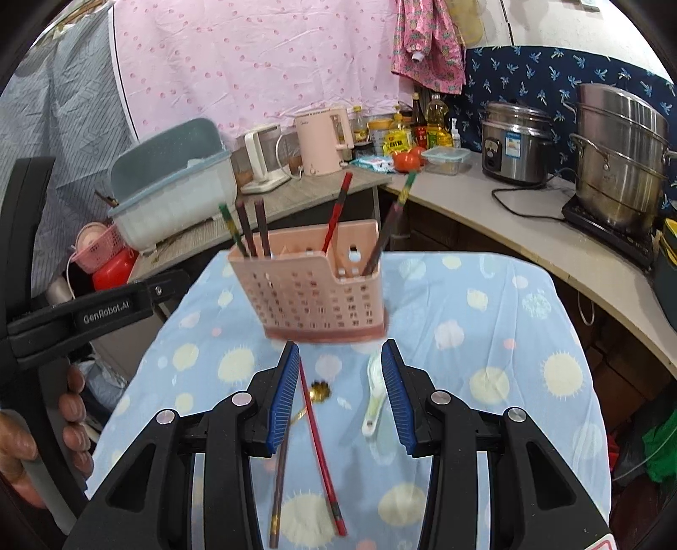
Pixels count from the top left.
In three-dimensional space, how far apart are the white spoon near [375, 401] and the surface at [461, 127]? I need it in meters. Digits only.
1.294

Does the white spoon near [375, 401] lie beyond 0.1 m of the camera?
Yes

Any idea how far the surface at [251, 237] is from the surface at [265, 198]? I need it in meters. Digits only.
0.545

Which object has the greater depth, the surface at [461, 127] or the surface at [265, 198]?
surface at [461, 127]

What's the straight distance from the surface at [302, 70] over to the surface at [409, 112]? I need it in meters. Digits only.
0.498

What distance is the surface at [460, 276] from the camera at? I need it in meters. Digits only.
0.396

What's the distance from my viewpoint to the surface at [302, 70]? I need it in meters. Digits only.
0.743

